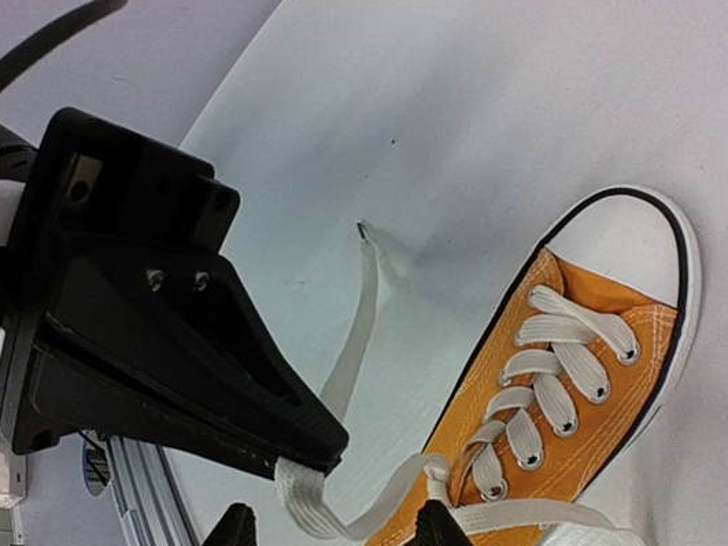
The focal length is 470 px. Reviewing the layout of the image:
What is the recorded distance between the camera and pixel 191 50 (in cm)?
52.3

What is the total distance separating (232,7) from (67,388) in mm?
562

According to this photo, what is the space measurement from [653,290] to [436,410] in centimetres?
12.8

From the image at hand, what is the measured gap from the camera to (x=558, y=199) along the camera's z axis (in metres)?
0.230

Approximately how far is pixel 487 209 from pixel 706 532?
0.647 feet

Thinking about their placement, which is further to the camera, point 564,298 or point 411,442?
point 411,442

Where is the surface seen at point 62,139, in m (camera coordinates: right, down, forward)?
(-0.077, -0.035, 0.101)

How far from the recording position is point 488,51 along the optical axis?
0.290 metres

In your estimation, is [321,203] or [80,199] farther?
[321,203]

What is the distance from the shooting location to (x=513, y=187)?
25.0 centimetres

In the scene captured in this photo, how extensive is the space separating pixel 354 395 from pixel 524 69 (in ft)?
0.746

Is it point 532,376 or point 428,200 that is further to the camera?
point 428,200

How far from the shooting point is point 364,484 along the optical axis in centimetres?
24.9

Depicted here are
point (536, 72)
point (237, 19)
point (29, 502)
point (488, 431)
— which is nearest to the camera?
point (488, 431)

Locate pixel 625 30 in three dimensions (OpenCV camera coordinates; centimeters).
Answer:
(15.7, -14.3, 22.7)

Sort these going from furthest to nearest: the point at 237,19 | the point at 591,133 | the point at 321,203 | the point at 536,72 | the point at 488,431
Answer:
1. the point at 237,19
2. the point at 321,203
3. the point at 536,72
4. the point at 591,133
5. the point at 488,431

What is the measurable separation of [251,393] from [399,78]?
0.974ft

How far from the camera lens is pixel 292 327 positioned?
1.071 feet

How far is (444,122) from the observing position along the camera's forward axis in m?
0.296

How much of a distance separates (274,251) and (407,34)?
20.6 cm

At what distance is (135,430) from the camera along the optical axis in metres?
0.100

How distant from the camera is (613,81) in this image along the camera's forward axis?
0.226 m

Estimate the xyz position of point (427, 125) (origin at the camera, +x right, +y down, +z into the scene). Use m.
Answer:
(0.043, -0.099, 0.305)
